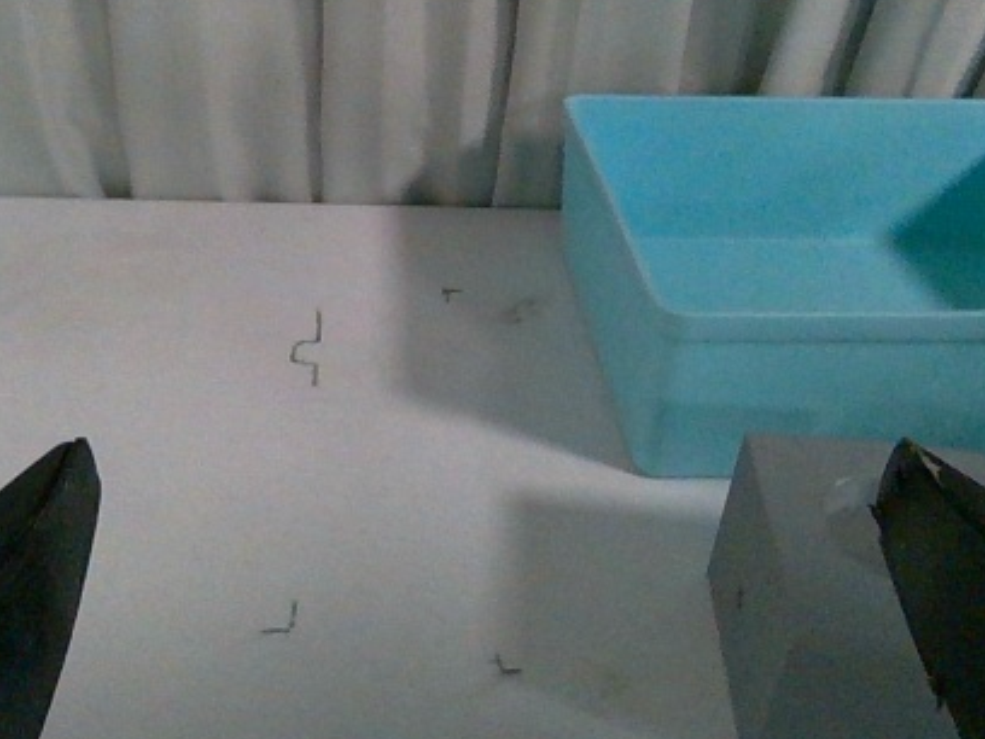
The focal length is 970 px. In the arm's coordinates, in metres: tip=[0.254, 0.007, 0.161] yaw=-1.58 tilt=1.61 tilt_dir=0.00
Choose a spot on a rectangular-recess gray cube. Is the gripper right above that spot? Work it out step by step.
Rectangular-recess gray cube: pixel (797, 493)
Where the gripper would land: below the image
Error right in the image ≈ 0.145 m
Error up in the image ≈ 0.180 m
Image right, in the arm's axes = (cos(yaw), sin(yaw)) = (cos(-1.58), sin(-1.58)) = (-0.009, -1.000)
Image up, in the arm's axes = (-sin(yaw), cos(yaw)) = (1.000, -0.009)
Move = error right * image right + error up * image up = 0.145 * (-0.009, -1.000) + 0.180 * (1.000, -0.009) = (0.179, -0.147) m
Goal = tip + move = (0.254, 0.007) + (0.179, -0.147) = (0.433, -0.140) m
Length of the move = sqrt(0.179^2 + (-0.147)^2) = 0.232 m
Lined up (within 0.02 m)? 0.232 >= 0.02, so no
